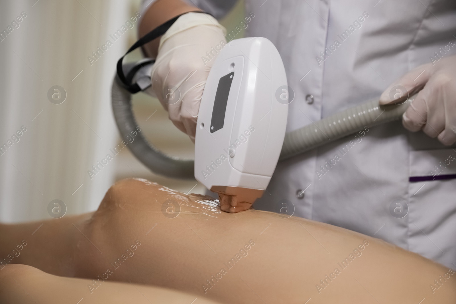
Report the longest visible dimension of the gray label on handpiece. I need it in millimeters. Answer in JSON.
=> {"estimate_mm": 76}
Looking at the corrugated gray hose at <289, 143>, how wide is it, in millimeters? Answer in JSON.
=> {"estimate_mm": 32}
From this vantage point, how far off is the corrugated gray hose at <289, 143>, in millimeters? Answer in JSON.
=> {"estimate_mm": 607}
